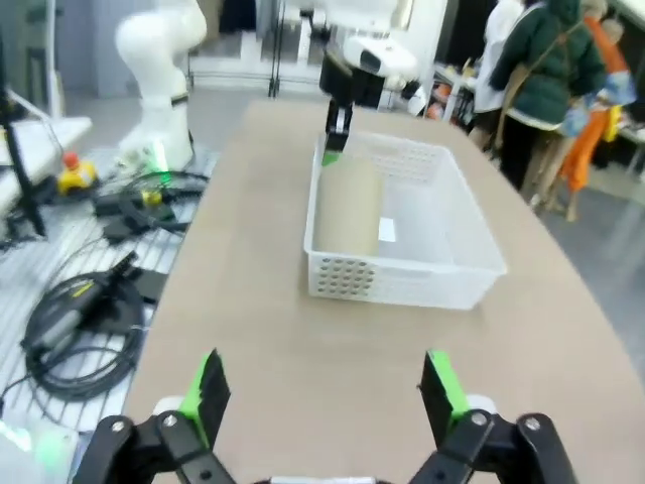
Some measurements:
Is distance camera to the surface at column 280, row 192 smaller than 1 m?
Yes
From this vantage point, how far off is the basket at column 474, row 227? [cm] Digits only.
42.9
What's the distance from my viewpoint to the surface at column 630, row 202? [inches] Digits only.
130.2
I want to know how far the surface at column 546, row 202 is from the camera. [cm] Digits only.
258.3
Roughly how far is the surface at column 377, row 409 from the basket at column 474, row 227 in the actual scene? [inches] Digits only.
10.1
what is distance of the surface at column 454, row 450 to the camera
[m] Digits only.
0.080
